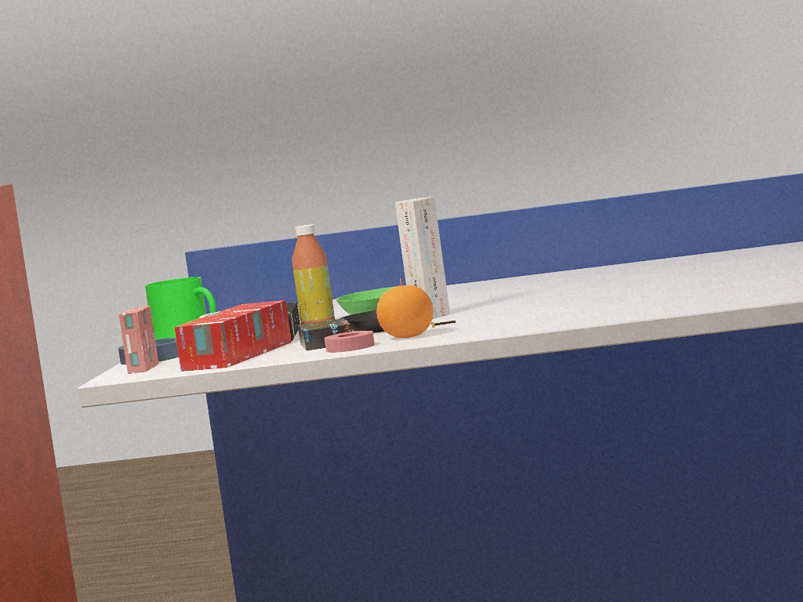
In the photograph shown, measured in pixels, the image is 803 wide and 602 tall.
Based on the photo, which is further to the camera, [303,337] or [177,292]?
[177,292]

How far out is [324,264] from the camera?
10.902 ft

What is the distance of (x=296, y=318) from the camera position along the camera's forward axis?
3.340 metres

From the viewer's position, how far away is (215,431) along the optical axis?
12.515 feet

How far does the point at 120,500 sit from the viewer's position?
23.092 ft

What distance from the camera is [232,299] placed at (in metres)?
3.781

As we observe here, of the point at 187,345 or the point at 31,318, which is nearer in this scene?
the point at 187,345

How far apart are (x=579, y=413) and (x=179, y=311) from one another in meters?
0.789

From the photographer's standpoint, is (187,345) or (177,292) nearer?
(187,345)

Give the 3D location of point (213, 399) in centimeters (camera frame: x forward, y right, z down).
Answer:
(380.8, -33.8, 17.7)

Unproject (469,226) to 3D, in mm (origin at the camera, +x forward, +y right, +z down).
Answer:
(3713, 119, -131)

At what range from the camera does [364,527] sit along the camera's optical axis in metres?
3.802

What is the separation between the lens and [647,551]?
3.744 meters

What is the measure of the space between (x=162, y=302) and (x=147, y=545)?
3017 millimetres

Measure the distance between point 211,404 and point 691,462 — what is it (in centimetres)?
86.1

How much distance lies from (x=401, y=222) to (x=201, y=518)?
3441mm

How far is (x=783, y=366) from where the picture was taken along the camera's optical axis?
3.675 meters
